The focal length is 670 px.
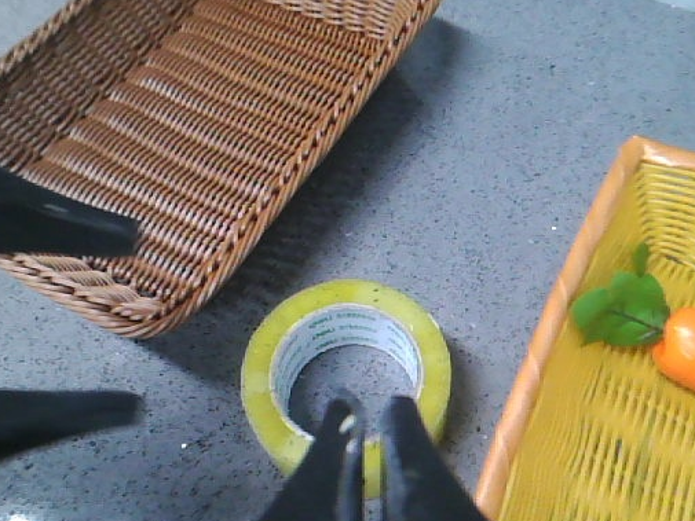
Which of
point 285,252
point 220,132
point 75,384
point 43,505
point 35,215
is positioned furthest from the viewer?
point 220,132

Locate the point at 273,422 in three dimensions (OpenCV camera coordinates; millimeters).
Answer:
(-37, 81, 335)

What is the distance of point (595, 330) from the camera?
0.359 m

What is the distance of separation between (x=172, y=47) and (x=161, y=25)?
20 mm

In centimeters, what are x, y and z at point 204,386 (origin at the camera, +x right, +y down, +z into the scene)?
(-8.5, 7.6, 40.4)

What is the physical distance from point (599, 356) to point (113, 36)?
0.418 meters

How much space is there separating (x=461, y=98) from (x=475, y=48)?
56mm

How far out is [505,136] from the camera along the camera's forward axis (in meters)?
0.491

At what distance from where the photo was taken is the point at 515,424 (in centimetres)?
31.0

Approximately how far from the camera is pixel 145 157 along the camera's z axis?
0.490 meters

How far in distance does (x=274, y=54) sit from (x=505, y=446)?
14.28 inches

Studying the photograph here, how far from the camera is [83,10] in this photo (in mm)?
500

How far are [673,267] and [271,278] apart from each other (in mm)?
251

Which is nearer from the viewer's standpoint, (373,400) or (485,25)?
(373,400)

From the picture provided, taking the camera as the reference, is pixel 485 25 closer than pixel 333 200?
No

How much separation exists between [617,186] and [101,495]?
1.088 ft

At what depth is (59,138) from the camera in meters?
0.505

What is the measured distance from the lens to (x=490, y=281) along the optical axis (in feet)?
1.402

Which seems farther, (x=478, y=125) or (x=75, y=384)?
(x=478, y=125)

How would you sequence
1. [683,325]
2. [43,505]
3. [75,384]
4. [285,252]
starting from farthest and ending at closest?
[285,252]
[75,384]
[43,505]
[683,325]

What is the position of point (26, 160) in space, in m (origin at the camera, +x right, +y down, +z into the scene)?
(-0.229, -0.072, 0.491)

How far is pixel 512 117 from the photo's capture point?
50.0 cm

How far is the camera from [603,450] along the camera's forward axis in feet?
1.159
